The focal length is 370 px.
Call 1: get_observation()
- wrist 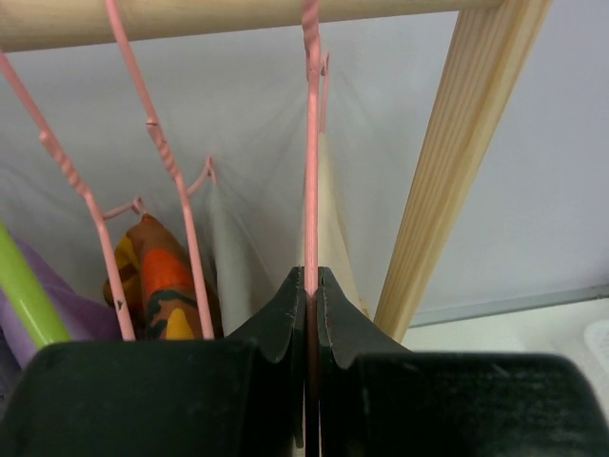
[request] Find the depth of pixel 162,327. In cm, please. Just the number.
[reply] 28.5
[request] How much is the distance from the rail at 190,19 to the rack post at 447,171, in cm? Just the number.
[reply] 17.9
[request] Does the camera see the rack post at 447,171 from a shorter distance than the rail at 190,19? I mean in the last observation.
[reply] no
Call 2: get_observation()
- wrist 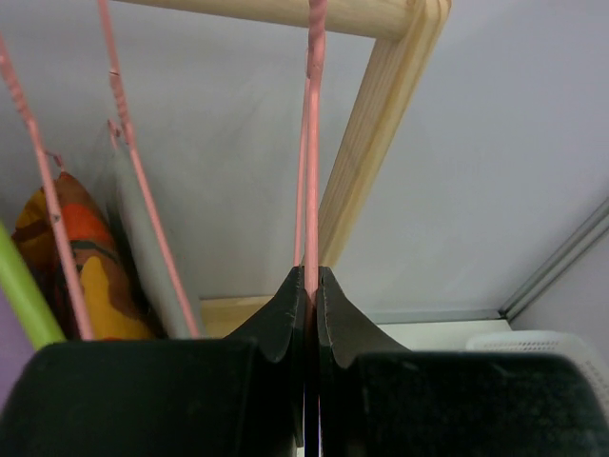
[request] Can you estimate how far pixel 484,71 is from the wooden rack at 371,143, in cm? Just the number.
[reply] 24.8
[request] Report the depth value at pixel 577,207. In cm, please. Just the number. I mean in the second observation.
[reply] 64.1
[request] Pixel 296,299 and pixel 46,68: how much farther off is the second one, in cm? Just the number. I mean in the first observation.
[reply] 19.9
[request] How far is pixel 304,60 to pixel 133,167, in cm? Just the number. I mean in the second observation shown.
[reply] 21.1
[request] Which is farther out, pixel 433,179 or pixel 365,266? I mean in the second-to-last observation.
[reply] pixel 365,266
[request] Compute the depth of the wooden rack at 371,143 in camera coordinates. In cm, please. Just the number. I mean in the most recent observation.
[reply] 27.1
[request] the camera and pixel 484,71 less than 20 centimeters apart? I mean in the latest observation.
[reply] no
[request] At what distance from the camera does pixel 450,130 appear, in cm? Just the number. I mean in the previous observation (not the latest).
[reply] 23.8
